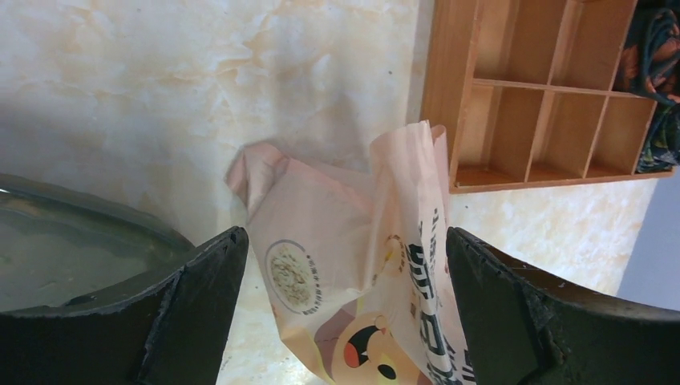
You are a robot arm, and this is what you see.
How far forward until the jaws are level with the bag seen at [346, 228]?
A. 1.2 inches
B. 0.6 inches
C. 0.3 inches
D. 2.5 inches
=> A
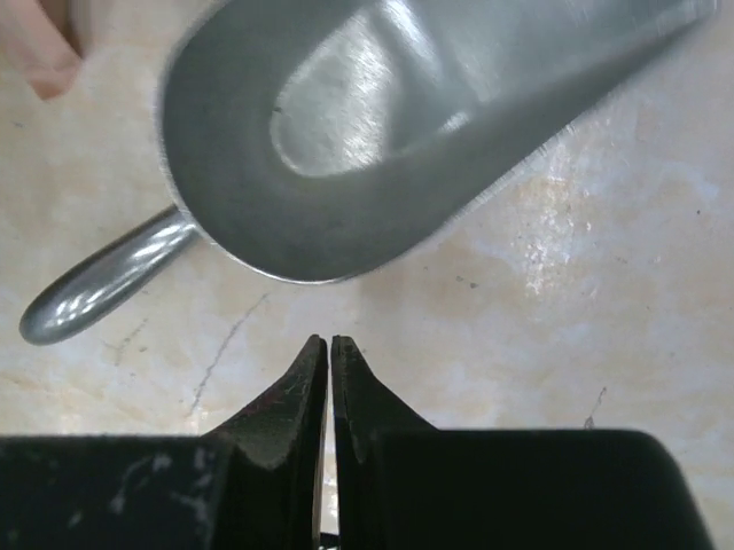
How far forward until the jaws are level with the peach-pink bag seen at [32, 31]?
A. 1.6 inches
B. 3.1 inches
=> B
